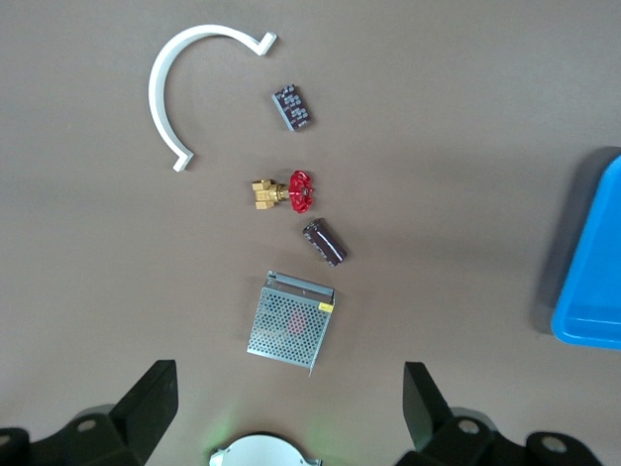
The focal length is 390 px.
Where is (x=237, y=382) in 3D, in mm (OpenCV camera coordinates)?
(-118, 241, 616)

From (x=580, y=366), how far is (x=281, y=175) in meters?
0.522

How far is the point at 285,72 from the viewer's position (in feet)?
1.499

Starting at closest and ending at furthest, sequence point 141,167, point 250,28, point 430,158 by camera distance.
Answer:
1. point 250,28
2. point 430,158
3. point 141,167

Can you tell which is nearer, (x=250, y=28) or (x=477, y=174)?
(x=250, y=28)

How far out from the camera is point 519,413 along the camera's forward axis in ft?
1.962

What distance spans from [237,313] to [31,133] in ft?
1.201

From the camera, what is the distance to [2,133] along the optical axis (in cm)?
50.7

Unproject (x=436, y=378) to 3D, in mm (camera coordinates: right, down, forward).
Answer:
(194, 224, 586)

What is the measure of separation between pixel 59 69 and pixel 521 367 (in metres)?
0.752

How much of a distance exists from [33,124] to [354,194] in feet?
1.402

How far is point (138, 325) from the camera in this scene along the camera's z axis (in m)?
0.594

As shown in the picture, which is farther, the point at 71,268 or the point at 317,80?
the point at 71,268

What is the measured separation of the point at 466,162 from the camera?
1.560 ft

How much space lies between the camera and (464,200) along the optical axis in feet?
1.614

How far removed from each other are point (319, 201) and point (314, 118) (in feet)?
0.346

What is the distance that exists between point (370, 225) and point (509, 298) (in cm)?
22.5

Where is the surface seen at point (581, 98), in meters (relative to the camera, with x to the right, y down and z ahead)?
(0.316, -0.157, 0.442)

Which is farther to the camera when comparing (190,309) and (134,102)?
(190,309)

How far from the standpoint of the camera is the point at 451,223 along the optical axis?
503 mm

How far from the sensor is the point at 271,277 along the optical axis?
544mm

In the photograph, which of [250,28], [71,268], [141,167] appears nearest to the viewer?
[250,28]

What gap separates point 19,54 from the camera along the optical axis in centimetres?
47.2
